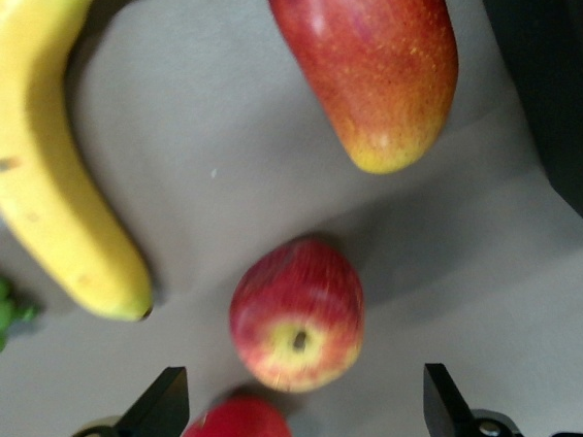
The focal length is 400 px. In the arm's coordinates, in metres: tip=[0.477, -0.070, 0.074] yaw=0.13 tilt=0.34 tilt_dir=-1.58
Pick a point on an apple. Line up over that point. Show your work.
Apple: pixel (297, 314)
Where the gripper would land: (313, 336)
Error right in the picture ≈ -0.008 m
Error up in the picture ≈ 0.011 m
Picture right, in the arm's axes = (cos(yaw), sin(yaw)) = (cos(0.13), sin(0.13)) = (0.992, 0.130)
Picture up, in the arm's axes = (-sin(yaw), cos(yaw)) = (-0.130, 0.992)
Move = error right × picture right + error up × picture up = -0.008 × (0.992, 0.130) + 0.011 × (-0.130, 0.992) = (-0.009, 0.010) m
New position = tip + move = (0.477, -0.070) + (-0.009, 0.010) = (0.468, -0.060) m
Distance to move = √((-0.009)² + 0.010²) = 0.013 m
Lined up before moving (within 0.02 m)? 0.013 < 0.02, so yes
